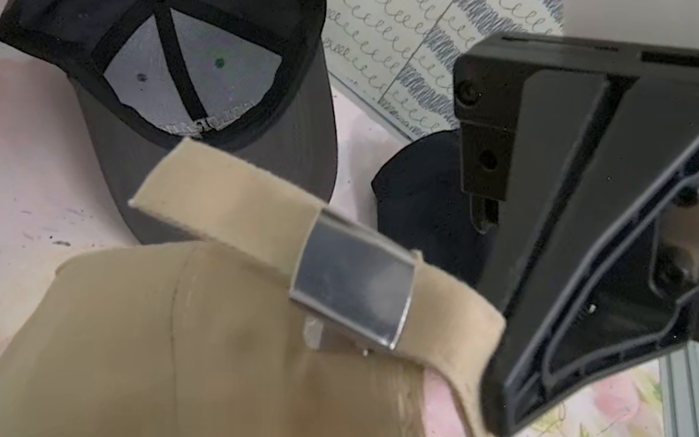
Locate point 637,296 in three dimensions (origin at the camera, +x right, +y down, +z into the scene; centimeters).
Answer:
(7.1, 1.7, 14.6)

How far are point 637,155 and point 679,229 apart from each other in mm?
26

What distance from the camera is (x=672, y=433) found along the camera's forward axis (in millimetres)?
584

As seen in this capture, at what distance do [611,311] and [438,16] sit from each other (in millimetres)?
526

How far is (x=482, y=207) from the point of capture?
0.639 ft

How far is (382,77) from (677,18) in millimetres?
561

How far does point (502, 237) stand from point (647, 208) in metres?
0.030

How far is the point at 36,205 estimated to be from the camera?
37.6 centimetres

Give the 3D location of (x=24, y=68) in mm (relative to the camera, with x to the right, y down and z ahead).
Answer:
(-232, -102, 426)

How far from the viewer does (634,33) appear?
150 mm

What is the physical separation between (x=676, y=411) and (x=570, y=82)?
1.912 feet

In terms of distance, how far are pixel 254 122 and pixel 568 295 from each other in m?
0.366

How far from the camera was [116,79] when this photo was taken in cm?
46.3

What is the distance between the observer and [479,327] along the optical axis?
0.357ft

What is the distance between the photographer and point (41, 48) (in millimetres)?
369

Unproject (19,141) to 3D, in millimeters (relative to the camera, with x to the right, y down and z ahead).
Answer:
(-216, -49, 394)

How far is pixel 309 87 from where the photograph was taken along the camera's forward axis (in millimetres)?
442

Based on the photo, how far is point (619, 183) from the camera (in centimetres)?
12.4

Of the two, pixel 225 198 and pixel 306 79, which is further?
pixel 306 79
